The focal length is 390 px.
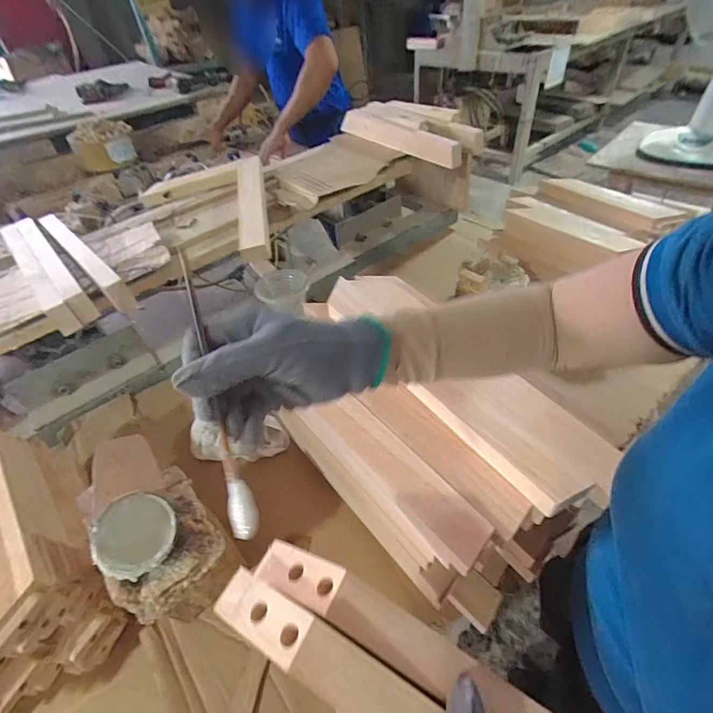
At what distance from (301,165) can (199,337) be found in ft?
2.81

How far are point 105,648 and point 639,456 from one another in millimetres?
641

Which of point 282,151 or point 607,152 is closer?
point 282,151

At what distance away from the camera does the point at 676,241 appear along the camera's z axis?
25.0cm

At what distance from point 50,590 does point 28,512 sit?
0.12m

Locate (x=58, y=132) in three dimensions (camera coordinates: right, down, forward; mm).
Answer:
(-1238, -932, 1631)

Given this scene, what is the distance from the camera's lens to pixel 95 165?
1.62 metres

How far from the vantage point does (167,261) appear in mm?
737

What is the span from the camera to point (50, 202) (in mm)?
1431

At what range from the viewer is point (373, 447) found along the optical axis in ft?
1.45

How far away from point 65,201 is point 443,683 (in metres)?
1.80

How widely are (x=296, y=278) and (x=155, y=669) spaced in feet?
2.29

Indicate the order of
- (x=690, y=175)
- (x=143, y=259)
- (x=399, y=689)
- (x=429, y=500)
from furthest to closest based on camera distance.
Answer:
1. (x=690, y=175)
2. (x=143, y=259)
3. (x=429, y=500)
4. (x=399, y=689)

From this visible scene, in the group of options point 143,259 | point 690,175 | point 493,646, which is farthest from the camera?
point 690,175

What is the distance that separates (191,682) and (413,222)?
1.14m

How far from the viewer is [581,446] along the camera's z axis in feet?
1.28

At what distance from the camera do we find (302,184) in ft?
2.95

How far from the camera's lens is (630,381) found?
0.72m

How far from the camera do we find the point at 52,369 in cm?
80.3

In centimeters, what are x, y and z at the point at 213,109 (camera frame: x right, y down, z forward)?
(-76.0, -131.2, 208.7)

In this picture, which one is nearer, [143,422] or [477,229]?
[143,422]

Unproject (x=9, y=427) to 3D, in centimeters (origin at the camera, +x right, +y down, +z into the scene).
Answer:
(-69.0, 14.1, 78.1)

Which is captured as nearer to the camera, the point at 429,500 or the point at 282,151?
the point at 429,500
